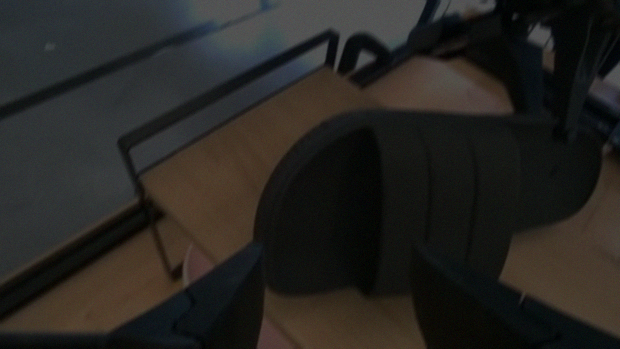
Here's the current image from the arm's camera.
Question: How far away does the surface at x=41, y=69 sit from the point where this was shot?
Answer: roughly 169.6 centimetres

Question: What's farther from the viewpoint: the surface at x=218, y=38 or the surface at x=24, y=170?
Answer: the surface at x=218, y=38

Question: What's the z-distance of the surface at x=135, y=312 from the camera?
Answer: roughly 33.6 centimetres

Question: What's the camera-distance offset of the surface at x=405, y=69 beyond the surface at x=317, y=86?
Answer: roughly 28.4 centimetres

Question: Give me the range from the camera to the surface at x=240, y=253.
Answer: roughly 9.7 centimetres

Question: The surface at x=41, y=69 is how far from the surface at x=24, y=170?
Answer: roughly 57.3 centimetres

